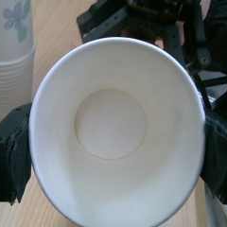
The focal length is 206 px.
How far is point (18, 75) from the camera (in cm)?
20.5
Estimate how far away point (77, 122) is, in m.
0.137
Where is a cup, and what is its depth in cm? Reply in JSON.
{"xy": [110, 123], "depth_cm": 13.4}
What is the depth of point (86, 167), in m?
0.116
